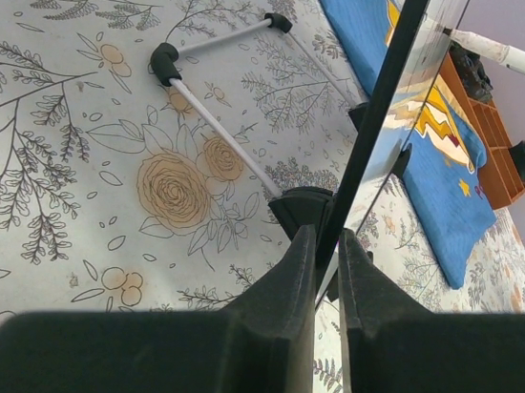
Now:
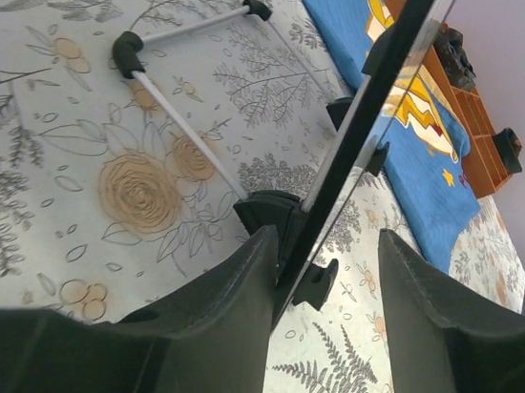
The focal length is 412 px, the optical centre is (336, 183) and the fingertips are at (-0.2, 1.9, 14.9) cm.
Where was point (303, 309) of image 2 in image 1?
[322, 308]
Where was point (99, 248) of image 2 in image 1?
[137, 239]
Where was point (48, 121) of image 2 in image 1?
[94, 120]
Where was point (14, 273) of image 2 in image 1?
[63, 258]
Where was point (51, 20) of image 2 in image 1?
[98, 28]
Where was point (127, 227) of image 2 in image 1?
[161, 221]
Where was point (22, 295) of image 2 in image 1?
[69, 278]
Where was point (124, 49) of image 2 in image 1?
[162, 58]
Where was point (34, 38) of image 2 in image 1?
[84, 44]
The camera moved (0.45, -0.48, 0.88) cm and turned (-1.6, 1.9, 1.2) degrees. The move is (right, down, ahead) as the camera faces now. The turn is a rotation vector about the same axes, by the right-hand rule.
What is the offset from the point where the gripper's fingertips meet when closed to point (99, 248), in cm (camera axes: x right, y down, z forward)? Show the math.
Match in image 1: (137, 239)
Lens distortion: small
With the camera's turn undone = (137, 239) rotated by (1.6, -1.9, -1.2) degrees = (122, 233)
Parallax in x = 122 - 99 = 23 px
Pixels from centre = 122 - 336 = -214 px
Depth = (focal length * move right - pixels from centre * move ahead) / parallax = (412 * 0.45 - (-214) * 0.88) / 23 = (185.4 - (-188.32)) / 23 = 373.72 / 23 = 16.2 cm
Right of the camera = (x - centre x) * depth / focal length = (99 - 336) * 16.2 / 412 = -9.3 cm
Down from the camera = (y - centre y) * depth / focal length = (248 - 183) * 16.2 / 412 = 2.6 cm
From the fingertips = (right, down, depth) - fingertips = (-9.3, 2.6, 16.2) - (-0.2, 1.9, 14.9) = (-9.1, 0.7, 1.3) cm
Between the fingers? no
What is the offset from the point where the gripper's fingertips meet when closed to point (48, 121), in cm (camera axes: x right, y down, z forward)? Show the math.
Match in image 1: (94, 120)
Lens distortion: small
With the camera's turn undone = (94, 120) rotated by (1.6, -1.9, -1.2) degrees = (73, 112)
Parallax in x = 73 - 48 = 25 px
Pixels from centre = 73 - 336 = -263 px
Depth = (focal length * move right - pixels from centre * move ahead) / parallax = (412 * 0.45 - (-263) * 0.88) / 25 = (185.4 - (-231.44)) / 25 = 416.84 / 25 = 16.7 cm
Right of the camera ≈ -11.9 cm
Down from the camera ≈ -2.5 cm
From the fingertips = (right, down, depth) - fingertips = (-11.9, -2.5, 16.7) - (-0.2, 1.9, 14.9) = (-11.7, -4.4, 1.8) cm
Between the fingers? no
